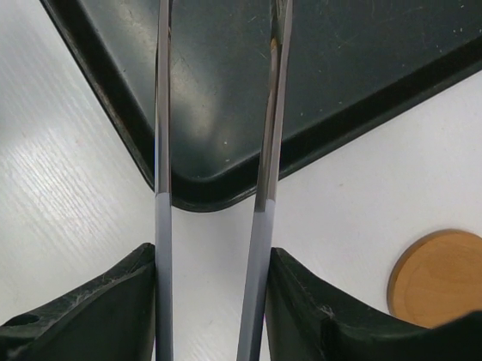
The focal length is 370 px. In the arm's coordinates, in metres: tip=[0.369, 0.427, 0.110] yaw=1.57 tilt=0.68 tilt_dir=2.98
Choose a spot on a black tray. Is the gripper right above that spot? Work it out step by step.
Black tray: at (381, 51)
Going straight down, the gripper lands at: (197, 210)
Error right in the image ≈ 0.119 m
Error up in the image ≈ 0.097 m
Image right, in the arm's axes = (cos(yaw), sin(yaw)) = (cos(1.57), sin(1.57)) = (0.001, 1.000)
Image up, in the arm's axes = (-sin(yaw), cos(yaw)) = (-1.000, 0.001)
Move = error right × image right + error up × image up = 0.119 × (0.001, 1.000) + 0.097 × (-1.000, 0.001) = (-0.097, 0.119) m
New position = tip + move = (0.369, 0.427) + (-0.097, 0.119) = (0.272, 0.546) m
Distance to move = √((-0.097)² + 0.119²) = 0.154 m
Lined up (within 0.02 m)? 0.154 ≥ 0.02, so no
